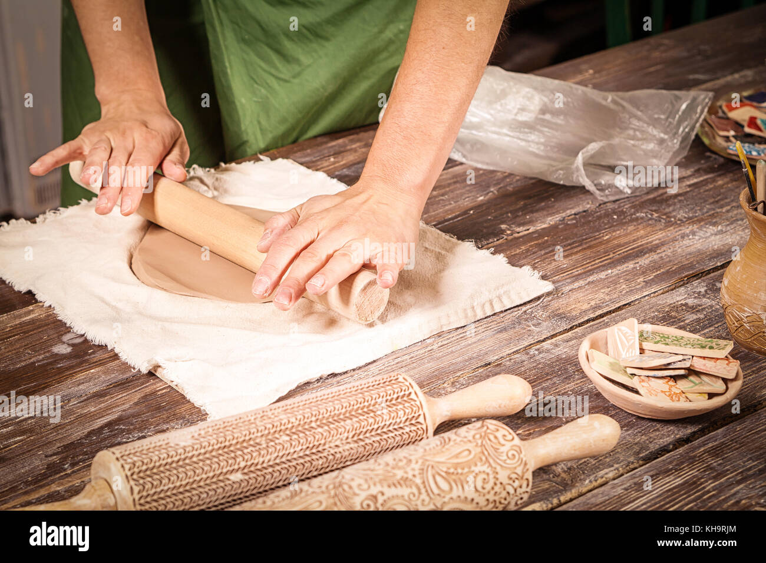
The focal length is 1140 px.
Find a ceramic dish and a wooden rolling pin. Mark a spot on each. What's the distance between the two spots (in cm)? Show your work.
Ceramic dish: pixel (646, 402), depth ≈ 97.0 cm
Wooden rolling pin: pixel (281, 442), depth ≈ 90.6 cm
Gap in the image plane ≈ 30.4 cm
Depth gap = 97.0 − 90.6 = 6.4 cm
Total distance = √(gap in the image plane² + depth gap²) = √(30.4² + 6.4²) = 31.1 cm
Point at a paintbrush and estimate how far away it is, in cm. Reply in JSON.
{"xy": [746, 170], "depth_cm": 102.2}
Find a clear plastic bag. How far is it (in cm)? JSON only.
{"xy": [579, 131], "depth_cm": 153.9}
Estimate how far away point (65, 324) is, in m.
1.169
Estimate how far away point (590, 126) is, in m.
1.549
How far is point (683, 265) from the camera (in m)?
1.227
